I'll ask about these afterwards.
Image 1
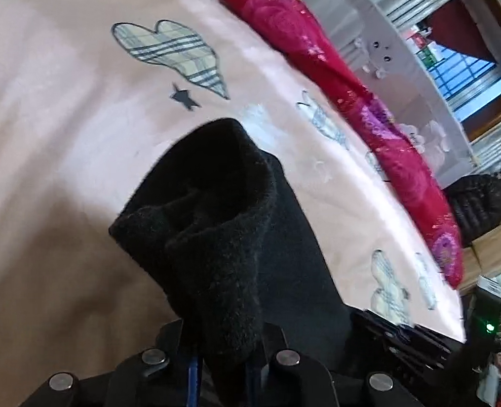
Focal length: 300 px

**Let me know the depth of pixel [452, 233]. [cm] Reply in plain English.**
Looks like 108.6 centimetres.

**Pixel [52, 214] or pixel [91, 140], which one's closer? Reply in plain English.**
Going with pixel [52, 214].

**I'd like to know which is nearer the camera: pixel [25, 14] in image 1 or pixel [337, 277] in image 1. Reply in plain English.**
Pixel [25, 14] in image 1, it seems.

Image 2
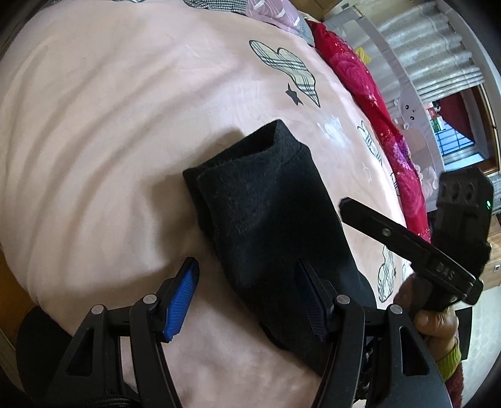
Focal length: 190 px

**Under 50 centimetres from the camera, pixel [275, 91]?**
Yes.

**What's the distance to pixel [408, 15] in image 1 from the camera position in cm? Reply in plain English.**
Around 172.5 centimetres.

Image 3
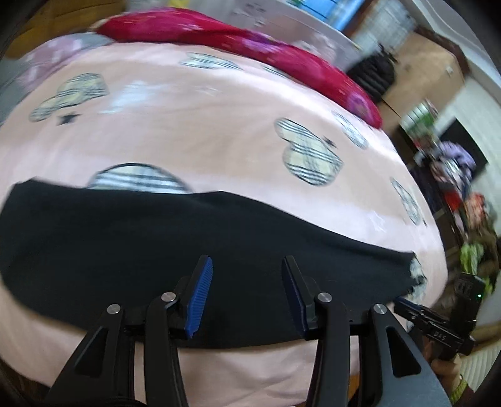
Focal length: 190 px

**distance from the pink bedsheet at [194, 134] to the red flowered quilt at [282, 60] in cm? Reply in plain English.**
That's roughly 69.5 centimetres.

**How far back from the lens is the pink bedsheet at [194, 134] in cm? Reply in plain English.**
Close to 31.0 centimetres.

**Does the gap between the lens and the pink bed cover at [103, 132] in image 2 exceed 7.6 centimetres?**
Yes.

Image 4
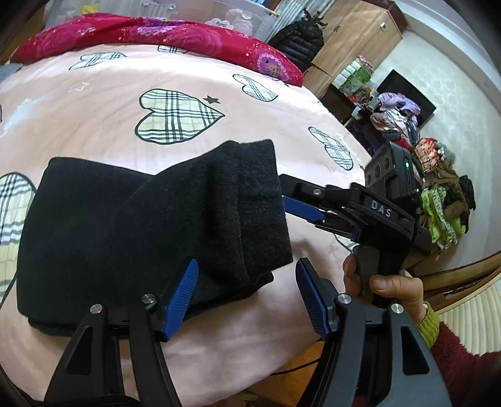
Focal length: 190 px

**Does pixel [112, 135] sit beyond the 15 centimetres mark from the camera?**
Yes.

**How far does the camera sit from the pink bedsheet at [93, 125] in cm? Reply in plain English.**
Estimated at 22.3 centimetres.

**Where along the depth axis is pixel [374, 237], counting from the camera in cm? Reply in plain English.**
The camera is 14.2 centimetres from pixel [374, 237].

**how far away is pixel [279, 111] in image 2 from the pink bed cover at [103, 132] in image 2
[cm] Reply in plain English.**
About 22.6 centimetres.

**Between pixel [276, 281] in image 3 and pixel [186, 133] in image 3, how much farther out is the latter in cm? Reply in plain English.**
Around 9.3 centimetres deeper.

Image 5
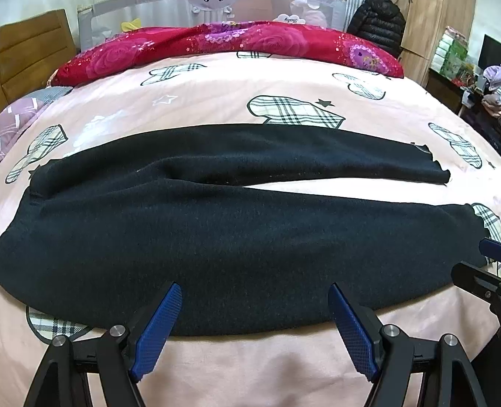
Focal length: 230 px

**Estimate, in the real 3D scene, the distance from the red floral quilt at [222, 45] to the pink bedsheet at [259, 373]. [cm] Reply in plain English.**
They're about 98.5 centimetres apart.

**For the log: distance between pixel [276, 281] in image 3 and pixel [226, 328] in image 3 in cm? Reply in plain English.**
Around 8.0 centimetres.

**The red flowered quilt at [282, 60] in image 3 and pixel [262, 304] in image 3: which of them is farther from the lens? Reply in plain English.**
The red flowered quilt at [282, 60] in image 3 is farther.

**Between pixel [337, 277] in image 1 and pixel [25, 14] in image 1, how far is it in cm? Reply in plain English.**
About 53.0 centimetres, straight-line.

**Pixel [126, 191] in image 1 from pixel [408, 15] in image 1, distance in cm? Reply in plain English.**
Approximately 241.8 centimetres.

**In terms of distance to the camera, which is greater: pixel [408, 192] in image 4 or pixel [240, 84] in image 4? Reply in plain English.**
The more distant is pixel [240, 84] in image 4.

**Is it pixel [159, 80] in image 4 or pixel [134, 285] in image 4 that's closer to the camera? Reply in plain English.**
That's pixel [134, 285] in image 4.

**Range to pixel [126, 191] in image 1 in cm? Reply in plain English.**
That's 22.7 centimetres.

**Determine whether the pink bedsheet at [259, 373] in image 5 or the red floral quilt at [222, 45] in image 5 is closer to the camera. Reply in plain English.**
Going with the pink bedsheet.

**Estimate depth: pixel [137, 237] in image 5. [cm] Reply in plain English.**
Depth: 20.6 centimetres.

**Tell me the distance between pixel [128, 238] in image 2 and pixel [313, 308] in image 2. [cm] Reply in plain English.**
Just about 11.6 centimetres.

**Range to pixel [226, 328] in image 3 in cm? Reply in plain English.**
It's about 17.4 centimetres away.

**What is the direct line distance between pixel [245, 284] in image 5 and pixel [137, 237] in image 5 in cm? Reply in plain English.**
Looks like 11.6 centimetres.

